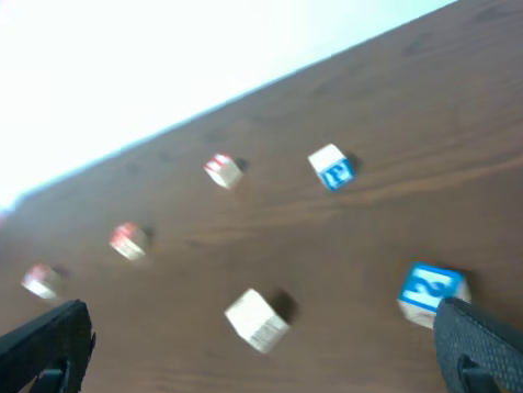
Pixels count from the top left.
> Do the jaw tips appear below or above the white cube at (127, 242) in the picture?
In the picture, the jaw tips are below the white cube at (127, 242).
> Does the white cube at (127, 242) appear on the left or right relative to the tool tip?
I'm going with left.
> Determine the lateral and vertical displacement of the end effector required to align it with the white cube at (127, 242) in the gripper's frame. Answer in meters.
Shift 0.168 meters to the left and 0.170 meters down.
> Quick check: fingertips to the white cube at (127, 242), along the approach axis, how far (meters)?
0.315 meters or so.
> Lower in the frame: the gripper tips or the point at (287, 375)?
The point at (287, 375) is lower in the frame.
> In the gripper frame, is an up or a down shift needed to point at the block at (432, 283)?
For pointing at the block at (432, 283), the required vertical shift in the tool frame is down.
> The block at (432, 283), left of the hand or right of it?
I'm going with right.
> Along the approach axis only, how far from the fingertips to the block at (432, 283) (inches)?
Looks like 4.2 inches.
